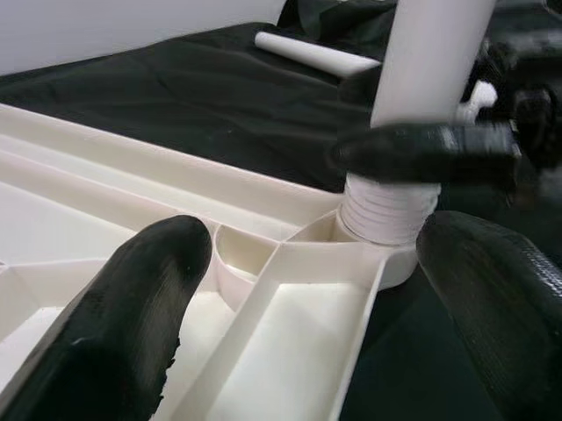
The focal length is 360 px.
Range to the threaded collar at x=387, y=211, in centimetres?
17.4 centimetres or so.
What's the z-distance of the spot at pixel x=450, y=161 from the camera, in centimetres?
Somewhere near 14.4 centimetres.
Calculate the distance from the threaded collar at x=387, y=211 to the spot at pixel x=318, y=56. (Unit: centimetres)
Roughly 37.4 centimetres.
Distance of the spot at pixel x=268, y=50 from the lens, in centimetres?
Close to 56.2 centimetres.
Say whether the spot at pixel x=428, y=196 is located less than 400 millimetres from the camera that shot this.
yes
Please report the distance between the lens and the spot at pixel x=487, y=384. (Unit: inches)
2.8 inches or so.
